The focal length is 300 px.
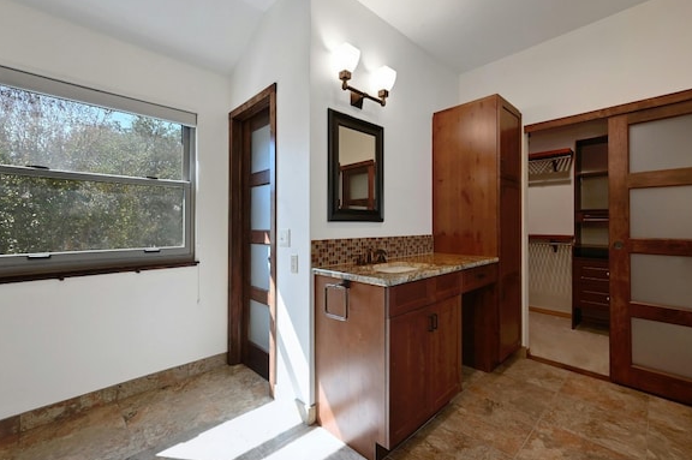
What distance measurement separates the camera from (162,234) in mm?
2447

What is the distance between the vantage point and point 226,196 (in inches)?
107

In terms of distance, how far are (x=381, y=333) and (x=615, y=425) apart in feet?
5.47

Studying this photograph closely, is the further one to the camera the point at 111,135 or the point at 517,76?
the point at 517,76

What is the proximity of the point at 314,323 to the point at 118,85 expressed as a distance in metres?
2.20

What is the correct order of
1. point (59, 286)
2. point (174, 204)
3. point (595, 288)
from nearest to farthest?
point (59, 286)
point (174, 204)
point (595, 288)

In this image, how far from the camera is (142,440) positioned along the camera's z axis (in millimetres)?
1774

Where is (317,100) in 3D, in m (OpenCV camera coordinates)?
(-0.19, -0.85, 1.95)

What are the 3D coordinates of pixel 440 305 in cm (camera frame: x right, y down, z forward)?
(58, 47, 190)

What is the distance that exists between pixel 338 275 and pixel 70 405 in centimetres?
198

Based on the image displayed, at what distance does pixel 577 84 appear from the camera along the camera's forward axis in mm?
2599

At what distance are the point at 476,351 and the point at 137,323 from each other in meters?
2.75

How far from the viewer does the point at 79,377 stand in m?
2.00

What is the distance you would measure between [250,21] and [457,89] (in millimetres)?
2197

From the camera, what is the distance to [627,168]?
2379mm

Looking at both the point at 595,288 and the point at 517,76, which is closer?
the point at 517,76

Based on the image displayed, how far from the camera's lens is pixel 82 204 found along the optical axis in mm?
2051

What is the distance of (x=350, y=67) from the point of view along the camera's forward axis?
202 centimetres

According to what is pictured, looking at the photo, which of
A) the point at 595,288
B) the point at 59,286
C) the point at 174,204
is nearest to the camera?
the point at 59,286

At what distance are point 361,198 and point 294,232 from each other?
22.2 inches

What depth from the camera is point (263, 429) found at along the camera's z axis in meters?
1.89

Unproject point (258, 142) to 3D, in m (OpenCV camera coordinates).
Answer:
(-0.78, -0.78, 2.66)

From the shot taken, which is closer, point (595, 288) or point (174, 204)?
point (174, 204)
